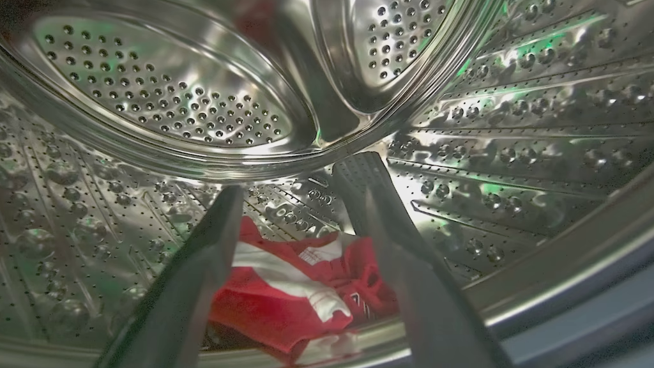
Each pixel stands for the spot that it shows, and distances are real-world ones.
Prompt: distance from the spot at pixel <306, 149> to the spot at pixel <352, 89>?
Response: The distance is about 10.0 centimetres.

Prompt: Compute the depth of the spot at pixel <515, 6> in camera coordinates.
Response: Estimated at 32.0 centimetres.

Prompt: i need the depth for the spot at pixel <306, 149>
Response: Maybe 43.2 centimetres.

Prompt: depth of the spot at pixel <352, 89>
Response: I'd say 40.2 centimetres.

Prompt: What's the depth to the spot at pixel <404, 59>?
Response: The spot at pixel <404, 59> sits about 38.7 centimetres away.

